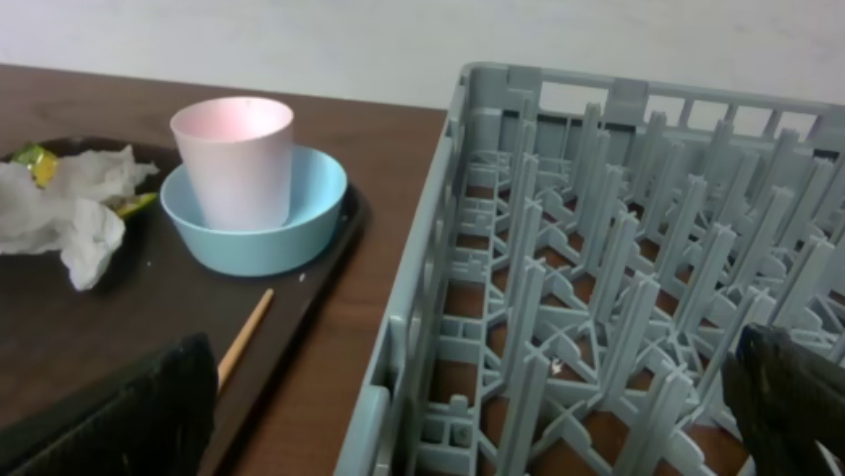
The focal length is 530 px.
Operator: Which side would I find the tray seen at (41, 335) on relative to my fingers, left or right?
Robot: Left
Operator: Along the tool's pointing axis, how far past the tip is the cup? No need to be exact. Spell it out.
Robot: Two hundred twenty-three millimetres
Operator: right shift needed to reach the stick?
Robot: Nope
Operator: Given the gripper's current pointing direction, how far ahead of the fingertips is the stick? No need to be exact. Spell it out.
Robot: One hundred fifty-two millimetres
